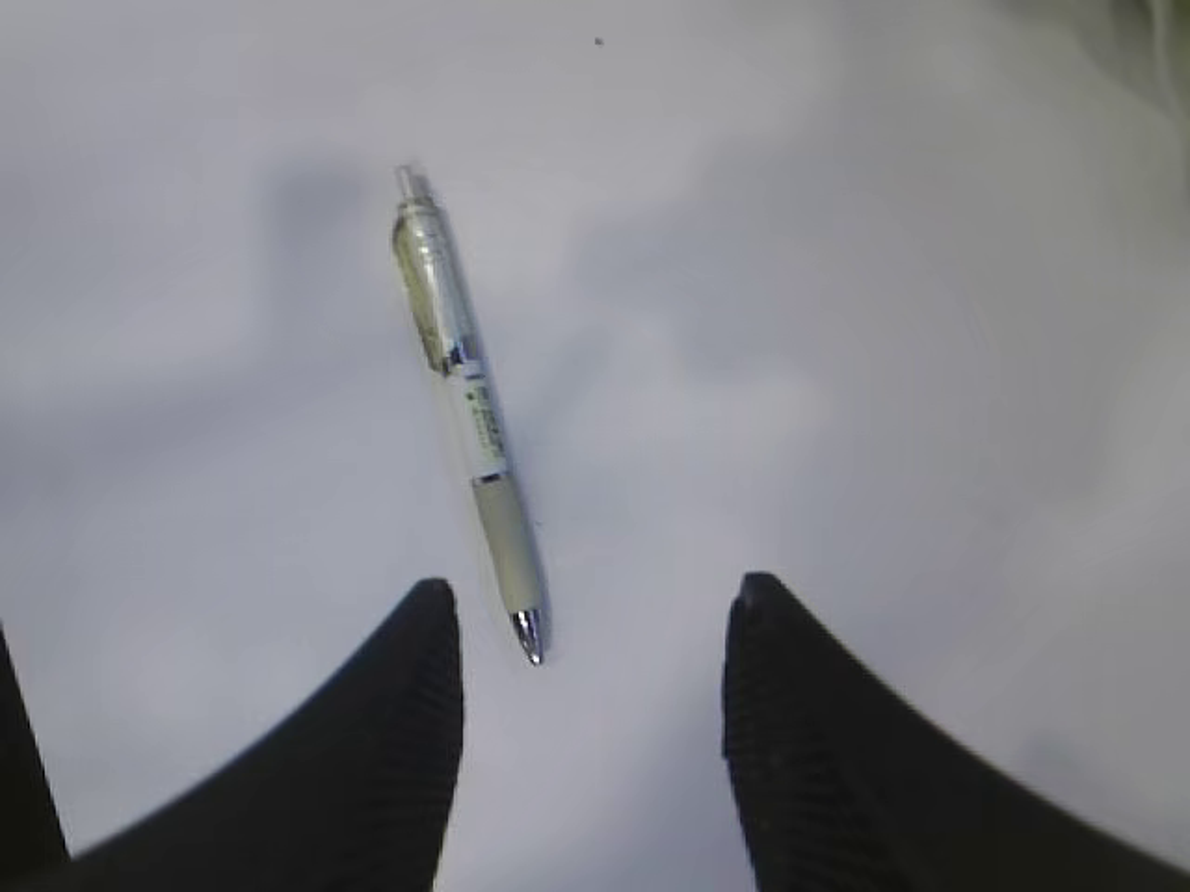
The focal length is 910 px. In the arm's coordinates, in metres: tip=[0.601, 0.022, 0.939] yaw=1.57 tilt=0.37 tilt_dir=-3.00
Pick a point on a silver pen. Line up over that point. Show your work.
Silver pen: at (423, 249)
Where the gripper would land: (607, 465)
Gap right in the image ~ -0.053 m
Gap up in the image ~ 0.064 m
Image right, in the arm's axes = (cos(yaw), sin(yaw)) = (cos(1.57), sin(1.57)) = (0.001, 1.000)
Image up, in the arm's axes = (-sin(yaw), cos(yaw)) = (-1.000, 0.001)
Move = gap right * image right + gap up * image up = -0.053 * (0.001, 1.000) + 0.064 * (-1.000, 0.001) = (-0.064, -0.053) m
New position = tip + move = (0.601, 0.022) + (-0.064, -0.053) = (0.537, -0.031) m
Length of the move = sqrt((-0.064)**2 + (-0.053)**2) = 0.083 m
Already lined up (within 0.02 m)? 0.083 >= 0.02, so no
